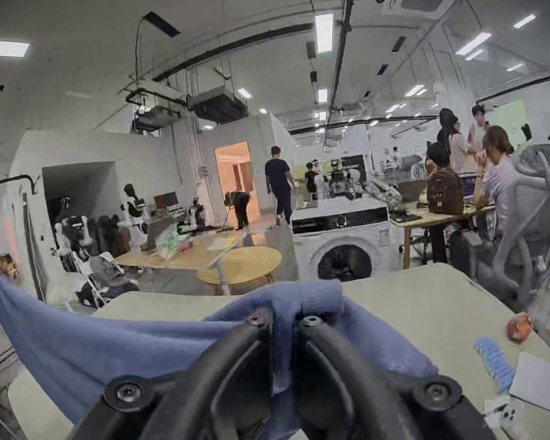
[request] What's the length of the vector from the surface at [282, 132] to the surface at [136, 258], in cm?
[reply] I'd say 630.9 centimetres.
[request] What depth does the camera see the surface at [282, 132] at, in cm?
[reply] Maybe 658.2 centimetres.
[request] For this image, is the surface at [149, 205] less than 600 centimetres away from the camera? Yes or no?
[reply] Yes
